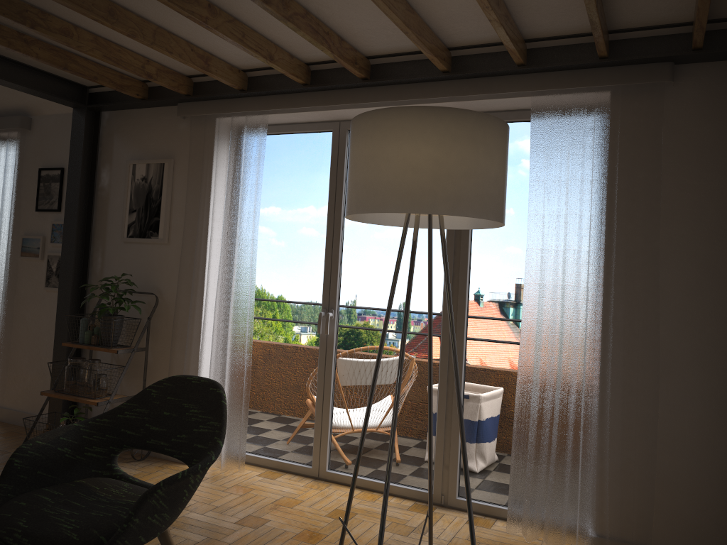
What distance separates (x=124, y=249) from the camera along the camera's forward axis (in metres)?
4.42

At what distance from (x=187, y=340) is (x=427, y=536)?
1.90m

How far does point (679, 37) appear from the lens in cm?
289

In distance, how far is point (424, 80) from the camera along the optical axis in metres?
3.41

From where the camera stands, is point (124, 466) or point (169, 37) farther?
point (124, 466)

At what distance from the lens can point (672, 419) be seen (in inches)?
114

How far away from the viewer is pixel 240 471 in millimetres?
3797

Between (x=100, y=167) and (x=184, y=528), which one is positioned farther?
(x=100, y=167)

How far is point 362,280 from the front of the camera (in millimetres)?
3873

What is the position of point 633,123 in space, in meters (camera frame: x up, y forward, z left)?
(0.59, 3.03, -1.30)

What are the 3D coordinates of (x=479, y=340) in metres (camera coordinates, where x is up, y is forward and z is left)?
(-0.54, 3.54, -0.65)

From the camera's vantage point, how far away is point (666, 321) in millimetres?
2937

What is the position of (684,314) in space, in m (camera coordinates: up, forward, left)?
(-0.32, 2.91, -1.48)

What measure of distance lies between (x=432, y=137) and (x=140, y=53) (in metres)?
2.69

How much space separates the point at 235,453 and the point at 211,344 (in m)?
0.68

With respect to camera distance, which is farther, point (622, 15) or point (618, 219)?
point (618, 219)

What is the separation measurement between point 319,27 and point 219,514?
2.51 m

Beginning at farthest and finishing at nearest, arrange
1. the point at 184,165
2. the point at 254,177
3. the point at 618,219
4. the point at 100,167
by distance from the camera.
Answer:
the point at 100,167 > the point at 184,165 > the point at 254,177 > the point at 618,219

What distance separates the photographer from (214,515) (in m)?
3.23

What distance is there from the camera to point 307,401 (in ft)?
13.1

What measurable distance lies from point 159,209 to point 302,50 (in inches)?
61.7

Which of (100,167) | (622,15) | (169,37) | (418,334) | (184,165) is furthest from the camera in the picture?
(100,167)

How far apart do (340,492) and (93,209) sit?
2.62 metres
